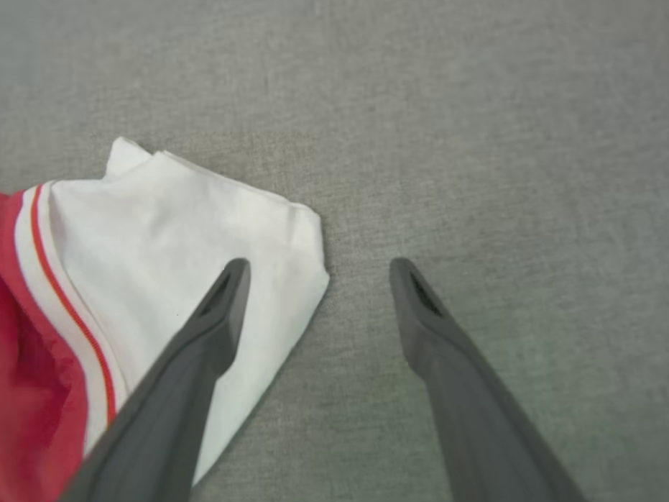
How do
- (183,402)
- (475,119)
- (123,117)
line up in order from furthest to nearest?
(123,117) → (475,119) → (183,402)

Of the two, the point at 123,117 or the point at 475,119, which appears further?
the point at 123,117

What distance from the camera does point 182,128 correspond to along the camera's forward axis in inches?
6.38

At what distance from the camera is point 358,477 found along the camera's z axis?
125 millimetres

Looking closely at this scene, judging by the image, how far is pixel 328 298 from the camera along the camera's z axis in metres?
0.136

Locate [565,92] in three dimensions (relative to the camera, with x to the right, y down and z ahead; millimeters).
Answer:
(93, -64, 143)

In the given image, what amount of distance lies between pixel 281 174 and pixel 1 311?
12.5 centimetres

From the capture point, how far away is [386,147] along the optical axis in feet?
0.481

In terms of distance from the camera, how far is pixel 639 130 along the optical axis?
136 millimetres

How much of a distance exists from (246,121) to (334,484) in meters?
0.153

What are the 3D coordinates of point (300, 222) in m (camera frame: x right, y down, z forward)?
(-0.014, -0.011, 0.138)

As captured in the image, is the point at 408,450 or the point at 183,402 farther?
the point at 408,450

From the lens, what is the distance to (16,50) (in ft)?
0.677

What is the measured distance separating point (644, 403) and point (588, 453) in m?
0.025

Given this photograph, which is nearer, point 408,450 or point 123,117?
point 408,450

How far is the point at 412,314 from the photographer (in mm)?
88

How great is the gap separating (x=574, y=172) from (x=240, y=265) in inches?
5.02

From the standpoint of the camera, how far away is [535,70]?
0.147m

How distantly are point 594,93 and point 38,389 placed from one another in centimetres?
24.6

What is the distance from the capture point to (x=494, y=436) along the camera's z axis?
2.49 inches

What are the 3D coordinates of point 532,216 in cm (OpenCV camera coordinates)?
(7.4, -1.3, 13.4)

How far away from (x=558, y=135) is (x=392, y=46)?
8.0 centimetres

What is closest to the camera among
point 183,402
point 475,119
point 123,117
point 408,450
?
point 183,402
